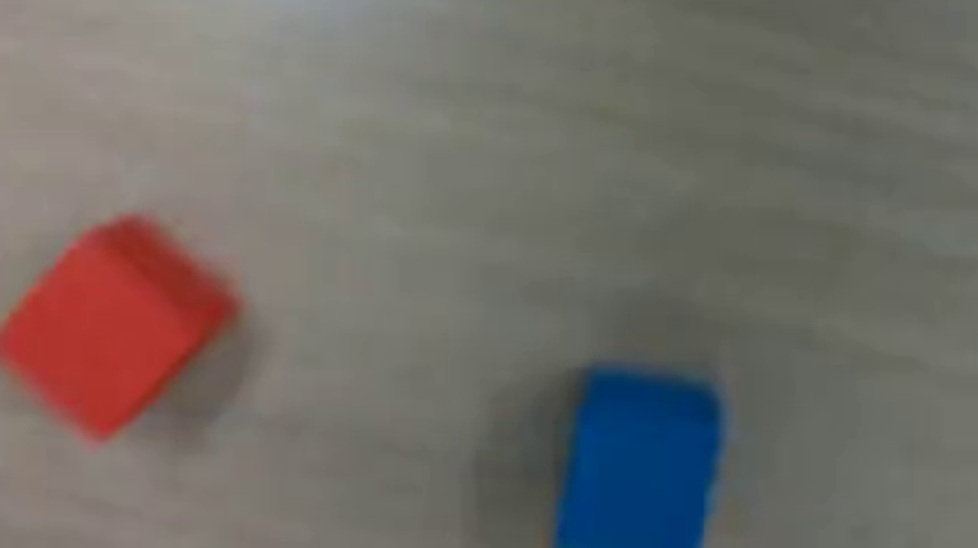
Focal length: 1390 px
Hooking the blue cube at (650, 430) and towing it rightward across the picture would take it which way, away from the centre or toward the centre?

Away from the centre

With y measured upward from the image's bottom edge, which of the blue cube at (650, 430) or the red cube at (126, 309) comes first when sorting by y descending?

The red cube

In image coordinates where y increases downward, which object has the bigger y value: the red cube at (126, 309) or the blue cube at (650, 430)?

The blue cube

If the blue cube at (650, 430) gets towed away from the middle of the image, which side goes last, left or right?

Left

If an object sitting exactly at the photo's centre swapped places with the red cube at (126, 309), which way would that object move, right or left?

Left

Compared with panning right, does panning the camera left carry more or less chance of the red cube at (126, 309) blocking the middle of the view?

More

